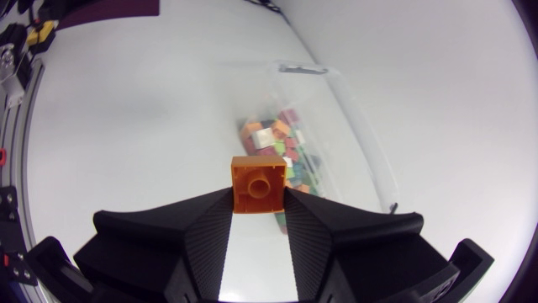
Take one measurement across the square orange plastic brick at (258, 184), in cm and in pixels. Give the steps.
True span ~ 3.0 cm
Opposite edges: (233, 184), (283, 184)
Span in pixels = 283 - 233 = 50 px
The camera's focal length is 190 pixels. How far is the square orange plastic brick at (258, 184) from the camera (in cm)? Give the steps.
Distance = focal length * true span / span in pixels = 190 * 3.0 / 50 = 11.4 cm
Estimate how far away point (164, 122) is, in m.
0.31
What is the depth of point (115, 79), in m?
0.28
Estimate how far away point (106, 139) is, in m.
0.24
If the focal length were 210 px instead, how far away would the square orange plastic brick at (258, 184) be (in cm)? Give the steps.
Distance = focal length * true span / span in pixels = 210 * 3.0 / 50 = 12.6 cm
